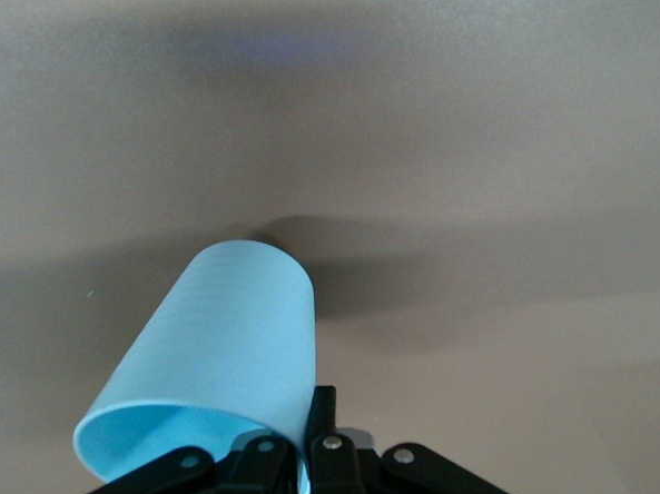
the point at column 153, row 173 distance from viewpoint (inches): 7.5
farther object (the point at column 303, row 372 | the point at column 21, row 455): point at column 21, row 455
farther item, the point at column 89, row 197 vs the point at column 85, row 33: point at column 89, row 197
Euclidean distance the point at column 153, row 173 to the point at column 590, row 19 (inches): 7.2
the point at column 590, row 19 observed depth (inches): 6.0
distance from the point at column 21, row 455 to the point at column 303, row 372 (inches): 10.8
